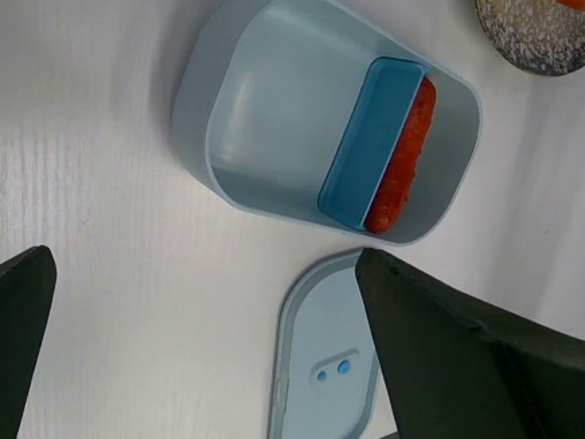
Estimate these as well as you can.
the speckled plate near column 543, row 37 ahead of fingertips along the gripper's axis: 242 mm.
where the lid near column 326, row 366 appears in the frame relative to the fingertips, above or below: Below.
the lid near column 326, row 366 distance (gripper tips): 265 mm.
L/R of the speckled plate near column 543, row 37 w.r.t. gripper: Right.
